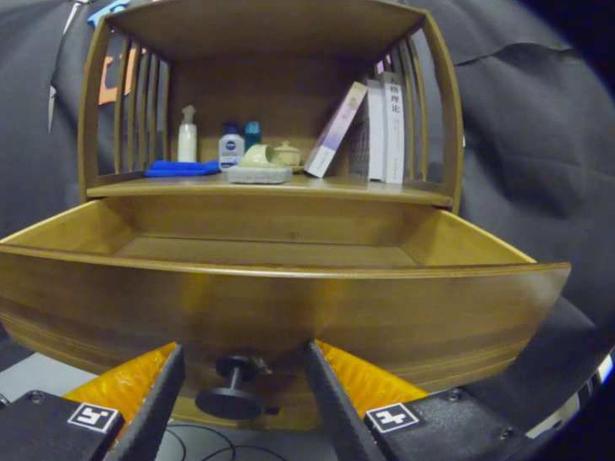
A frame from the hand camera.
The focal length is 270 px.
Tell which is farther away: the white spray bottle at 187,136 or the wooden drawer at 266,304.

the white spray bottle

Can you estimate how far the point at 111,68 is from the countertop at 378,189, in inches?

50.3 inches

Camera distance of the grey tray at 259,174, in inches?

13.1 inches

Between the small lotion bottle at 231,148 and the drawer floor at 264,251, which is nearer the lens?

the drawer floor

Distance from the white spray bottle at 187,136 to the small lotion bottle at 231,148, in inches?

4.5 inches

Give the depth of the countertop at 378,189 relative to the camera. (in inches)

15.0 inches

